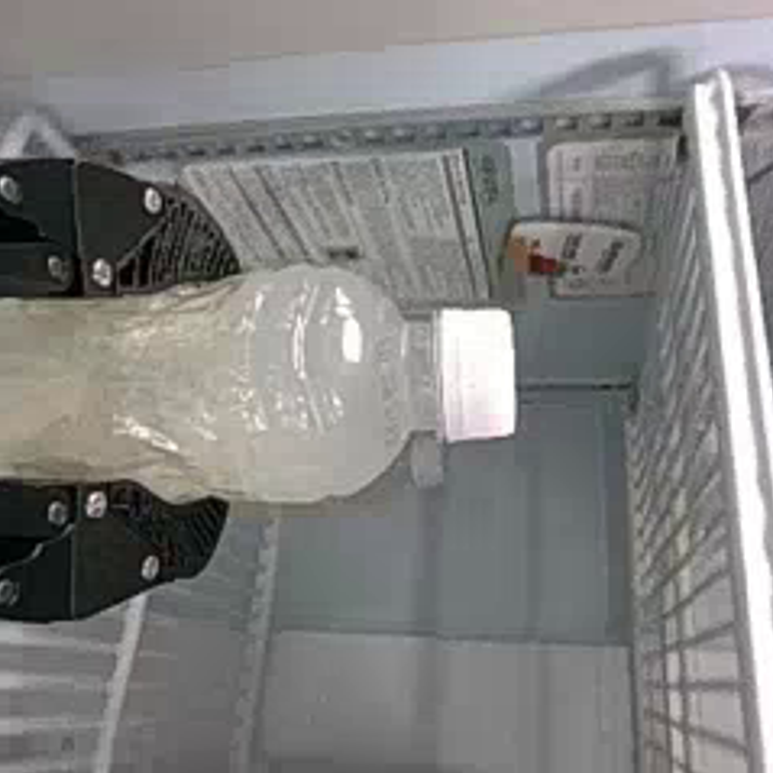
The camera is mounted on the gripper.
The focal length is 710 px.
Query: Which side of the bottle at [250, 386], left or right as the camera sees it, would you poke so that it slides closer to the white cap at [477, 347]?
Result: left
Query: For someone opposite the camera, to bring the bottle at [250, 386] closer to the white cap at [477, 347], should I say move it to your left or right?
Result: left
